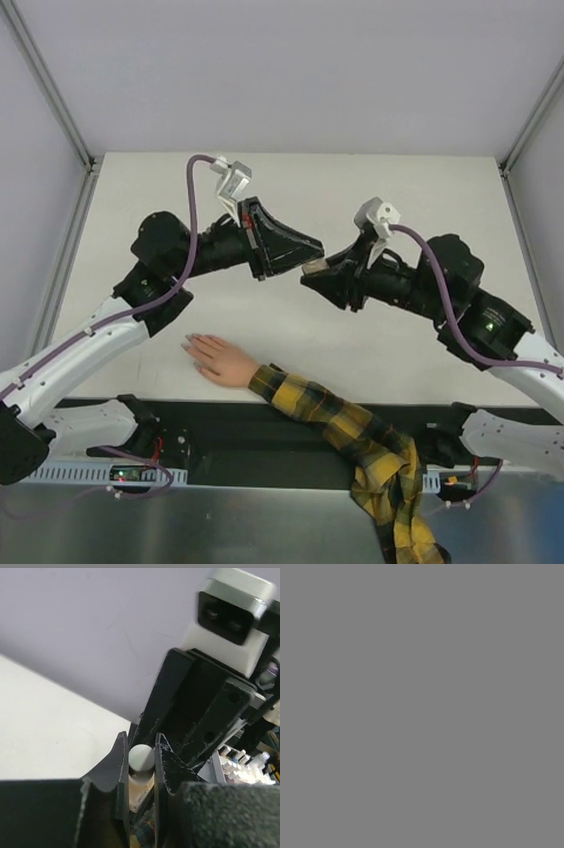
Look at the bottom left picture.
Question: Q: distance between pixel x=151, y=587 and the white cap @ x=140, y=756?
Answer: 62.0 cm

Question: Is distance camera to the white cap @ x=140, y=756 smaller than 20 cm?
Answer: Yes

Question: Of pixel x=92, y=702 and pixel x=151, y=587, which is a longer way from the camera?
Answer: Pixel x=92, y=702

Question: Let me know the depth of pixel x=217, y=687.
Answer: 17.6 cm

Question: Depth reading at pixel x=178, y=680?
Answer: 17.7 cm

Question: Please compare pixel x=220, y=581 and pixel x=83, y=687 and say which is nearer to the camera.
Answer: Pixel x=220, y=581

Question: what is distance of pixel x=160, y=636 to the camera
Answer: 68.8 cm

